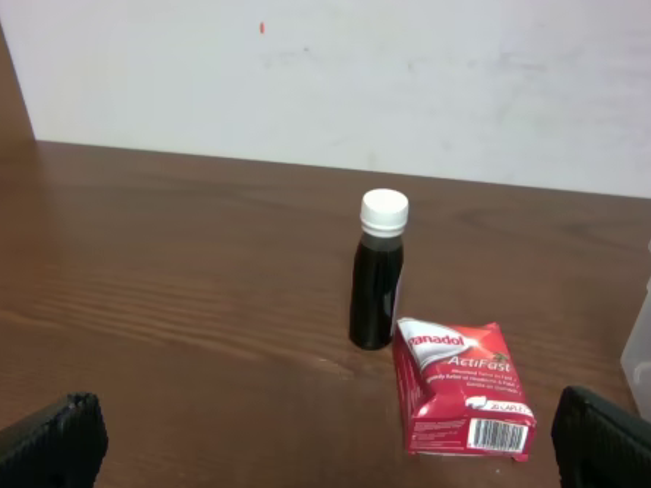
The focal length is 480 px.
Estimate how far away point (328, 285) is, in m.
0.412
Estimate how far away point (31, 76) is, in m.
0.647
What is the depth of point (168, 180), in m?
0.594
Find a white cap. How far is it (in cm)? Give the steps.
Position in the image: (384, 209)
Edge pixels: (384, 189), (384, 237)
Size in the image = 237 - 189 = 48 px
True size ≈ 3.2 cm
Depth = focal length · true size / size in the image = 480 · 3.2 / 48 = 32.0 cm
